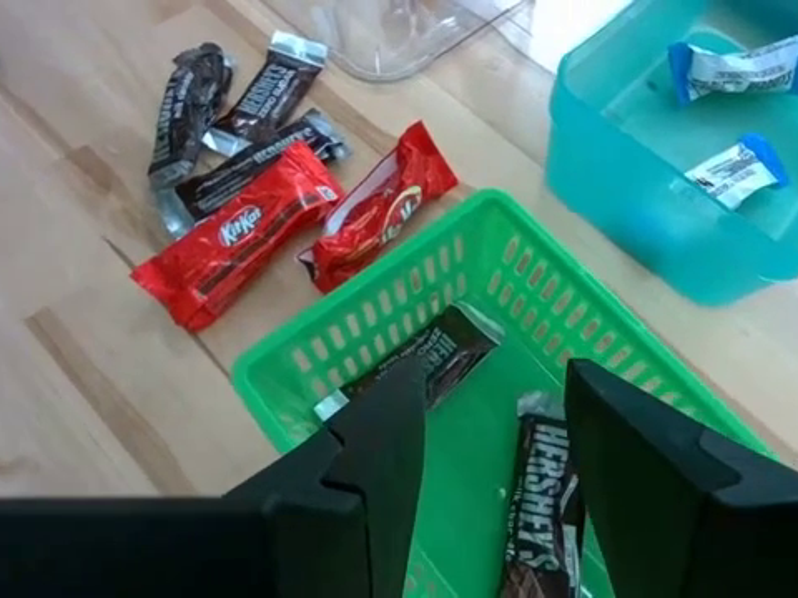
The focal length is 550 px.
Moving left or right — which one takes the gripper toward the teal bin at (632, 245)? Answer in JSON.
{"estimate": "right"}
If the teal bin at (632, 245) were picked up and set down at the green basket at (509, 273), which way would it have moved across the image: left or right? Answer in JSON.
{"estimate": "left"}
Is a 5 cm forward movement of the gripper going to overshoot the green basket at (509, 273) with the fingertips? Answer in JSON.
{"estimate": false}
